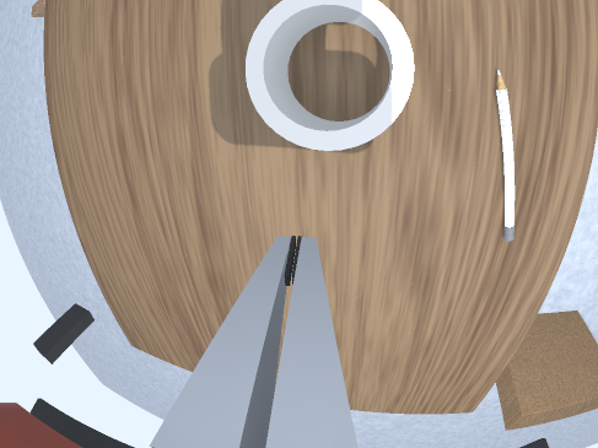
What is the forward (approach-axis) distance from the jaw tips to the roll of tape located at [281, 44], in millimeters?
105

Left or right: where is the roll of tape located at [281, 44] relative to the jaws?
left

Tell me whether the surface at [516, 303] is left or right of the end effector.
right

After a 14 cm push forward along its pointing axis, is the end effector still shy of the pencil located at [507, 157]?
no

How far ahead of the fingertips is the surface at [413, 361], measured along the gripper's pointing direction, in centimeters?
9.3

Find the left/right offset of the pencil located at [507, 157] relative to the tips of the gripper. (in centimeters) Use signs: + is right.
14.8

